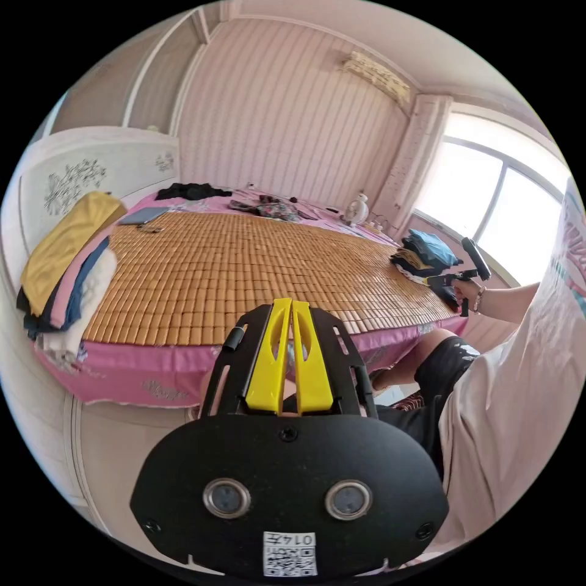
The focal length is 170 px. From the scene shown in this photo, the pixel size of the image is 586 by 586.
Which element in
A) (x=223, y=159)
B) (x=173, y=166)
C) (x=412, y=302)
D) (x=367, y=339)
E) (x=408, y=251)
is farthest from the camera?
(x=223, y=159)

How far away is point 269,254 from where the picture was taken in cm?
66.5

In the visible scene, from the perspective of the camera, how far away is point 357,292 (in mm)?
621

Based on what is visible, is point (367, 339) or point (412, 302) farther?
point (412, 302)

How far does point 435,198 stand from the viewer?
1653mm

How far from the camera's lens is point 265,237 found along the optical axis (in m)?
0.783

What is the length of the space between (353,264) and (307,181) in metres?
1.743

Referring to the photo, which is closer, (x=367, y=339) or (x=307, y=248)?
(x=367, y=339)

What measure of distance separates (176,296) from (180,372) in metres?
0.195

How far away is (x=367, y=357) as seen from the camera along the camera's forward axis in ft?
1.683

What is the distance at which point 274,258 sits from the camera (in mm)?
646

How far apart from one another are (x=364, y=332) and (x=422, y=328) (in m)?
0.362

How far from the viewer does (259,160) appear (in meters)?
1.610

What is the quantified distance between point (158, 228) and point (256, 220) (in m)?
0.541

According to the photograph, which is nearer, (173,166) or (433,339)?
(433,339)

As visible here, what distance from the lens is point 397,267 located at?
3.232 ft

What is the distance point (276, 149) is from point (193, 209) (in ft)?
4.586

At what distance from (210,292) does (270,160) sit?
2.021 m

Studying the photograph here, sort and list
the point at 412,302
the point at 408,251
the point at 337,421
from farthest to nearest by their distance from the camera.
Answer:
the point at 408,251
the point at 412,302
the point at 337,421

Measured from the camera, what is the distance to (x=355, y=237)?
1.240 m

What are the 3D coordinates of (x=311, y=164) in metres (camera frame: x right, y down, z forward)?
(0.181, -1.679, 1.781)

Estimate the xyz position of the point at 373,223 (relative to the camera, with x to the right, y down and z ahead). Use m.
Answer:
(0.849, -0.822, 1.679)

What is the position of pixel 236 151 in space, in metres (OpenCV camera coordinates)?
(-0.682, -1.657, 1.457)
